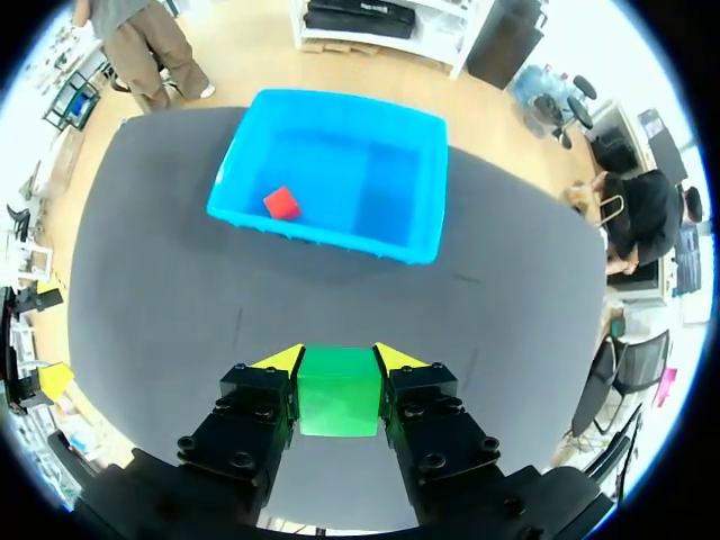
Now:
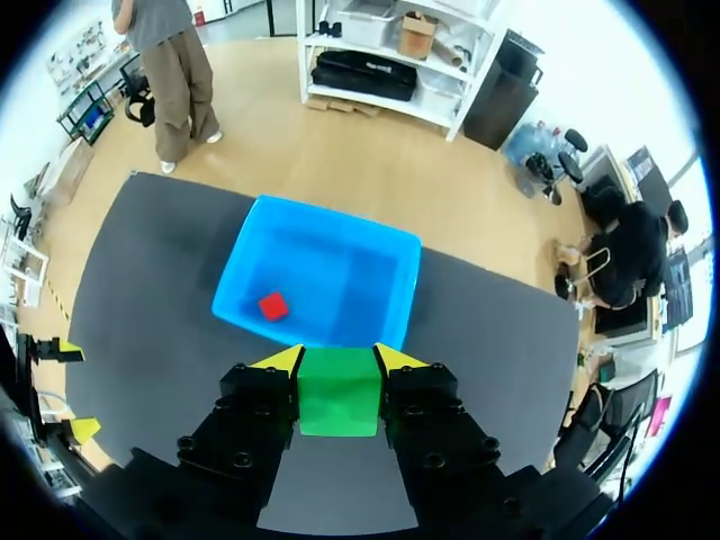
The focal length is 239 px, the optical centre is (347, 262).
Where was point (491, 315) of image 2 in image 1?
[523, 223]
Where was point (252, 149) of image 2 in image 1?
[247, 95]
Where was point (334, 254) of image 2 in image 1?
[348, 148]
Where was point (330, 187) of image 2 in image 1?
hidden
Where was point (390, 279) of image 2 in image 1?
[414, 173]
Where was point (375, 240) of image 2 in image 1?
[394, 126]
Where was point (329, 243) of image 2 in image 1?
[340, 137]
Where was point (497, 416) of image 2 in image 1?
[537, 342]
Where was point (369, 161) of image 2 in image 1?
[371, 96]
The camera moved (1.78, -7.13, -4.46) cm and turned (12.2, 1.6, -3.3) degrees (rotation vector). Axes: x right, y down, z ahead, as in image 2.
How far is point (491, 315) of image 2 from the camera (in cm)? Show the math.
Match in image 1: (523, 223)
Lens distortion: too large to triangulate
Estimated depth ≈ 34.1 cm
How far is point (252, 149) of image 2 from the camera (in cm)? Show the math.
Match in image 1: (247, 95)
Lens distortion: too large to triangulate
Estimated depth ≈ 133.7 cm
